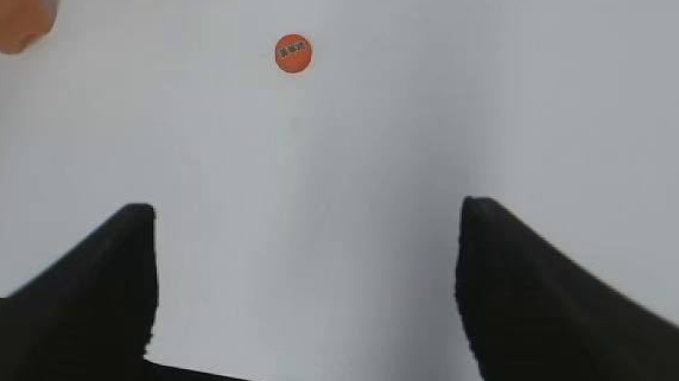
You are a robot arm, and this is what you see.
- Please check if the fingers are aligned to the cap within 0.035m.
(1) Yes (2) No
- (2)
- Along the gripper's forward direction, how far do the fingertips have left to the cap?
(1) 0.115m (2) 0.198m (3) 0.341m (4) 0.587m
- (3)
